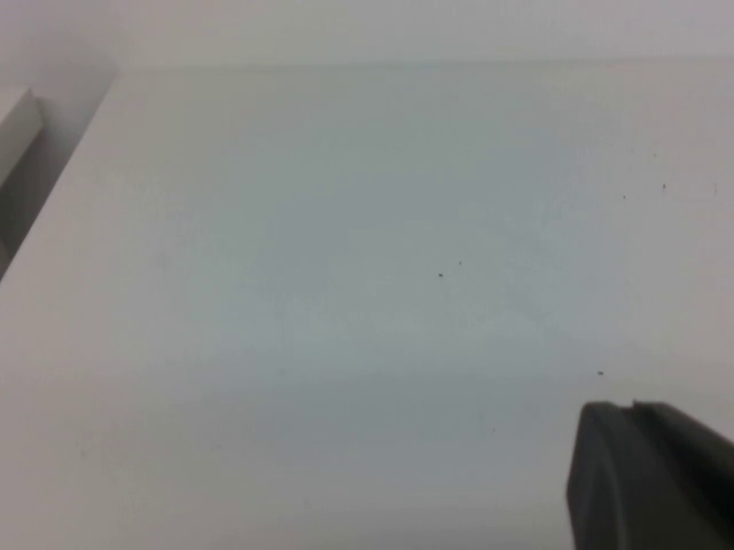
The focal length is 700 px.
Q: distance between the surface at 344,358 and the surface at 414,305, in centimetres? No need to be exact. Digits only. 5
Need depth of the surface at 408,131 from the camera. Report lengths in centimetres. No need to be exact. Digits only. 52
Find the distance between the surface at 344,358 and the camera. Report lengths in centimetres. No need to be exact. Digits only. 34
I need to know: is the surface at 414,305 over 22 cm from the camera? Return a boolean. True
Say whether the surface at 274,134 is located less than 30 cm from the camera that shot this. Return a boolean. False
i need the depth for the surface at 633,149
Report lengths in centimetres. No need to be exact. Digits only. 48
